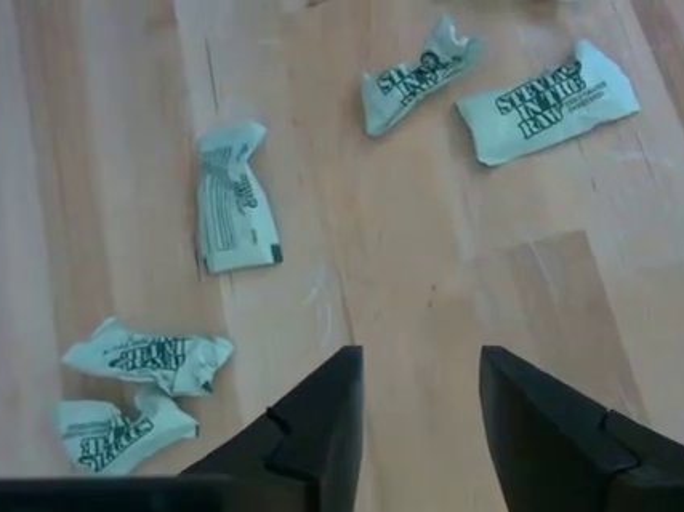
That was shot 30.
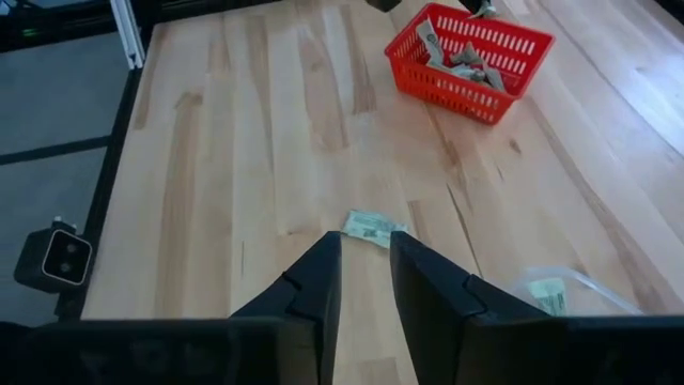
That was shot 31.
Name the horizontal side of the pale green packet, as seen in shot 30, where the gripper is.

left

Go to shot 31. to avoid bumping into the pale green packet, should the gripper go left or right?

left

